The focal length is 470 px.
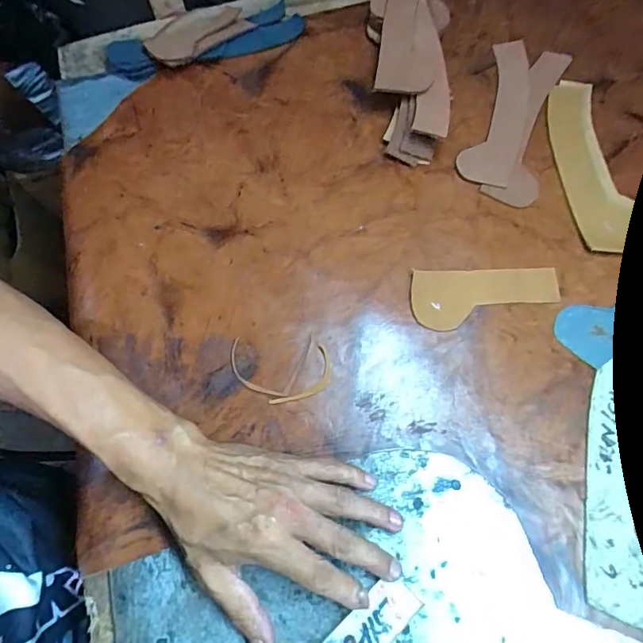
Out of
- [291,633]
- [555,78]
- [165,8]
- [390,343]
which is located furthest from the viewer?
[165,8]

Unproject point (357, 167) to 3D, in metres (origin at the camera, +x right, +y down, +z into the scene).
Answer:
(0.036, -0.155, 0.471)

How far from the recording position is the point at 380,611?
1.025ft

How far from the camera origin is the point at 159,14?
1.922 ft

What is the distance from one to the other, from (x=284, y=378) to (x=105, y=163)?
0.299 meters

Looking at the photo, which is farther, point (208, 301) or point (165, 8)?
point (165, 8)

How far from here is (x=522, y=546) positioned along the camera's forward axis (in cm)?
33.1

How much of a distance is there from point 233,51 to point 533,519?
1.814ft

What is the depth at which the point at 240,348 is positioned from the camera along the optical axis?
39.4 cm

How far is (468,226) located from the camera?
1.403 feet

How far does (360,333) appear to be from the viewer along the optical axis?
395 mm

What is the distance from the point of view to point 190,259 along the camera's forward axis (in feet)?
1.429

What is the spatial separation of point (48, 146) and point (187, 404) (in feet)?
3.920

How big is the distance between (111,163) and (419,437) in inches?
15.81

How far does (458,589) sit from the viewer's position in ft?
1.052

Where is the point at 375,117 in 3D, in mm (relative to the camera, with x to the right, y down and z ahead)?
(56, -210, 483)

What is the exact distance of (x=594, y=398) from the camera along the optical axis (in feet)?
1.198

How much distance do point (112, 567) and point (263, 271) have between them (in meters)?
0.257

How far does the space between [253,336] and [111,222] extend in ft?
0.596

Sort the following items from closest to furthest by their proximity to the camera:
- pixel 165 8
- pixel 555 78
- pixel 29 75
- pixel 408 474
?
pixel 408 474 < pixel 555 78 < pixel 165 8 < pixel 29 75

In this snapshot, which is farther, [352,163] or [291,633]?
[352,163]

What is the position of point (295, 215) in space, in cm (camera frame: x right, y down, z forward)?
(-2.5, -10.1, 45.0)

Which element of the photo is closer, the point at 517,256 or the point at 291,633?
the point at 291,633
